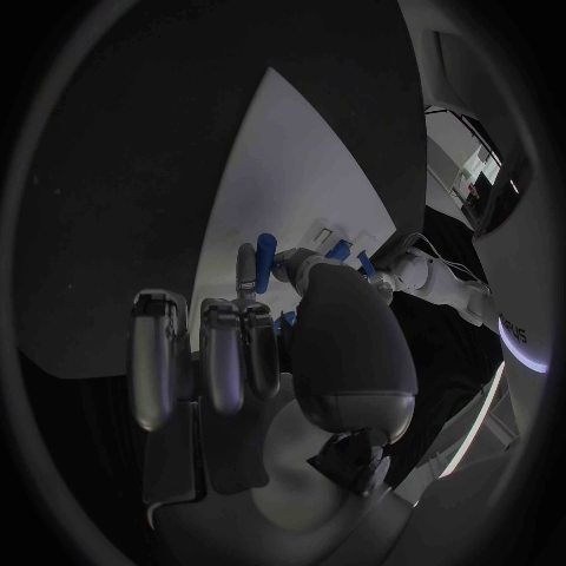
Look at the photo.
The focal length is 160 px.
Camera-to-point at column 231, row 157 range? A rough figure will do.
9 cm

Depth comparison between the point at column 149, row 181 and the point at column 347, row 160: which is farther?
the point at column 347, row 160

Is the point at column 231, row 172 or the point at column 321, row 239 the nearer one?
the point at column 231, row 172

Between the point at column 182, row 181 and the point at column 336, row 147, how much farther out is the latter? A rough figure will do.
3 cm

